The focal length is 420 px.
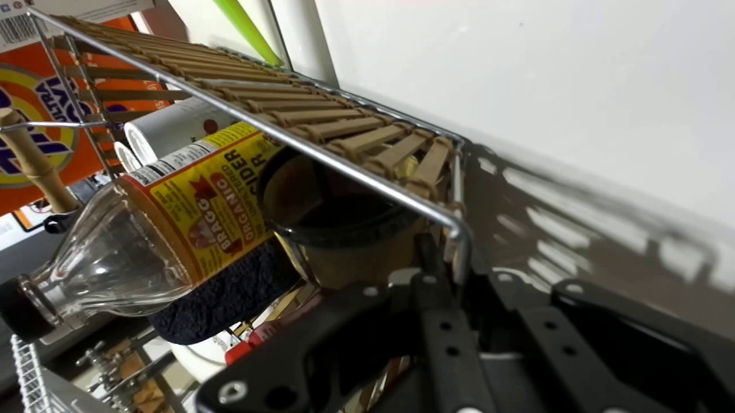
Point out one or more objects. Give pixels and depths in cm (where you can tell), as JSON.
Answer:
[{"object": "jar", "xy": [339, 229]}, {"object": "basket", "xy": [344, 129]}, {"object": "yellow-labelled cider bottle", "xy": [207, 201], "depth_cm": 22.5}]

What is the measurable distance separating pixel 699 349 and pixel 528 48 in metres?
0.130

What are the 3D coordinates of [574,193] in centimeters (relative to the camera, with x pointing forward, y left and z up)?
(20.2, -9.8, 0.8)

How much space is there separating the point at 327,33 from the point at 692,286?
0.236m

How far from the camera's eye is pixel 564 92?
178 millimetres

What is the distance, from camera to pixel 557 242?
225 millimetres

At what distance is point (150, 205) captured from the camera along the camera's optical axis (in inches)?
8.26

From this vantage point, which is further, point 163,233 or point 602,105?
point 163,233

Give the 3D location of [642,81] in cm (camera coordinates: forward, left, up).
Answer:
(15.5, -10.1, 4.7)

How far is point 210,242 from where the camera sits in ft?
0.744

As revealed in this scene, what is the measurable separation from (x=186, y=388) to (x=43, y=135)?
59.6 cm

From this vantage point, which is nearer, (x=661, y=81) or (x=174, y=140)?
(x=661, y=81)

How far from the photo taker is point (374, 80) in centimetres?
25.7

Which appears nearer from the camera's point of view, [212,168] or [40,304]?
[40,304]

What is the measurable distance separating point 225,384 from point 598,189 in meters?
0.176

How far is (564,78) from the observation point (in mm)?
175

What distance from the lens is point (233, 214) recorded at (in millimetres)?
233

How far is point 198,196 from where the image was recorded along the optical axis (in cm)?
22.3
